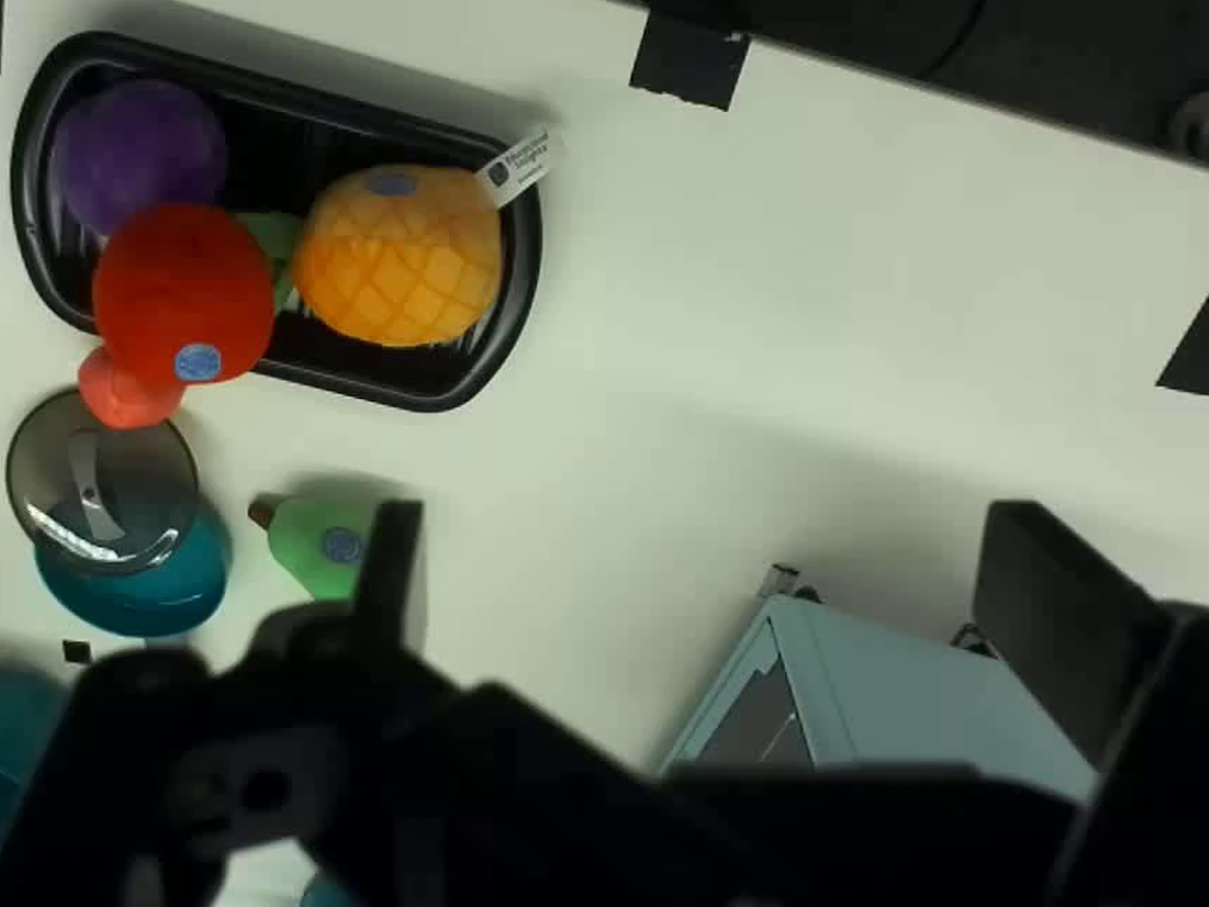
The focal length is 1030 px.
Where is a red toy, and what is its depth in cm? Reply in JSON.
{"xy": [186, 300], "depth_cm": 42.5}
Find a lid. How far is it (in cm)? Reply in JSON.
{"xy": [105, 498], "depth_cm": 56.9}
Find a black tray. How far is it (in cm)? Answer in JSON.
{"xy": [309, 135], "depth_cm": 50.0}
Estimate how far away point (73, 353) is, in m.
0.569
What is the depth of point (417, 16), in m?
0.477
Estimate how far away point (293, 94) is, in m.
0.473
